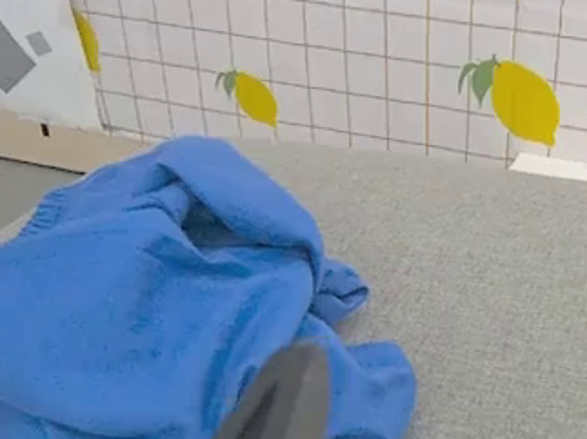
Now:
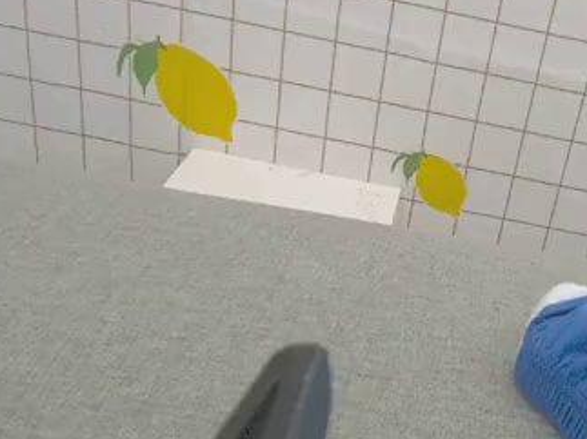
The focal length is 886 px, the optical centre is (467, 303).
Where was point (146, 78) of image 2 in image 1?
[482, 93]
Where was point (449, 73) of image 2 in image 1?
out of view
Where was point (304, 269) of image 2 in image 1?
out of view
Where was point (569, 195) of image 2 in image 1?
out of view
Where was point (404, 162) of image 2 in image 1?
out of view
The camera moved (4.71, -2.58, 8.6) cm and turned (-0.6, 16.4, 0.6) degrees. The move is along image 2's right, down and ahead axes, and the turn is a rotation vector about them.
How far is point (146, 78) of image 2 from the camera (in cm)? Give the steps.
In image 1: (482, 93)
Lens distortion: small
With the camera's turn undone = (482, 93) rotated by (0.6, -16.4, -0.6) degrees = (220, 76)
Disparity in x = 220 − 146 = 74 px
Pixels from centre = 220 − 467 = -247 px
Depth = (focal length × move right − pixels from centre × move ahead) / disparity = (886 × 4.71 − (-247) × 8.6) / 74 = (4173.06 − (-2124.2)) / 74 = 6297.26 / 74 = 85.1 cm
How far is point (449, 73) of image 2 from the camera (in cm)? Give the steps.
In image 1: out of view, so can't triangulate
Depth ≈ 85.2 cm
